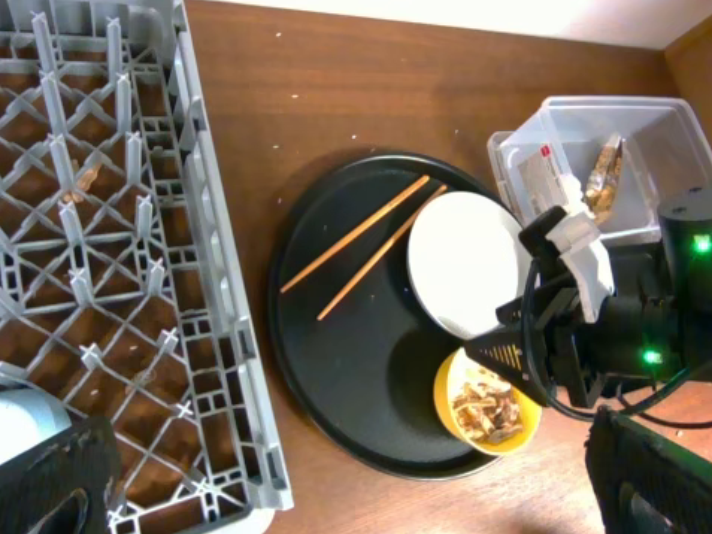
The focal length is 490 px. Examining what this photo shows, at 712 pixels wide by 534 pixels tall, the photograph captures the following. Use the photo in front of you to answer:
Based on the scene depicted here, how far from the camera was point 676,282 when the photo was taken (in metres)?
0.285

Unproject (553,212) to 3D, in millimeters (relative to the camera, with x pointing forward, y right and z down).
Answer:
(341, 139, -38)

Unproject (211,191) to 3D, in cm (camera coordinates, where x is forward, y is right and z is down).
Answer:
(38.8, -11.6, -6.0)

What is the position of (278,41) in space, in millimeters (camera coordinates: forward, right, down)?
(580, -93, -271)

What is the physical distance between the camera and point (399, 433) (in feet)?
1.625

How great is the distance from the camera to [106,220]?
431 millimetres

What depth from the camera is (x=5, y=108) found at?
424mm

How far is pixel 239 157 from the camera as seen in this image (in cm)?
51.7

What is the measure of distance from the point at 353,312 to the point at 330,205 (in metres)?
0.122

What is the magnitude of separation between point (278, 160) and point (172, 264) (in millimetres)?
169

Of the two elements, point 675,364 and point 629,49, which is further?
point 629,49

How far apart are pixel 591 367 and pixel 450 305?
9.24 inches

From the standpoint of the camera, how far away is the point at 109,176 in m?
0.446

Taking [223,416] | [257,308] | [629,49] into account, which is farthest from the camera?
[629,49]

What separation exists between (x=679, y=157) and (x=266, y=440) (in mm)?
744

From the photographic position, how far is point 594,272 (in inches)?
12.89

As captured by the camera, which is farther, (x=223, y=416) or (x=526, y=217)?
(x=526, y=217)

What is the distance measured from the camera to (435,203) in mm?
579

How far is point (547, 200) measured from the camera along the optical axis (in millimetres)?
604

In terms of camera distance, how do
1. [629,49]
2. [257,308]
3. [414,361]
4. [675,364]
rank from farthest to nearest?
[629,49]
[414,361]
[257,308]
[675,364]

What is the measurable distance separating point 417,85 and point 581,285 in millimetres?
418

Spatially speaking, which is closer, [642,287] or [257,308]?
[257,308]

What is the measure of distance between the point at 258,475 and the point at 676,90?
1.026 metres
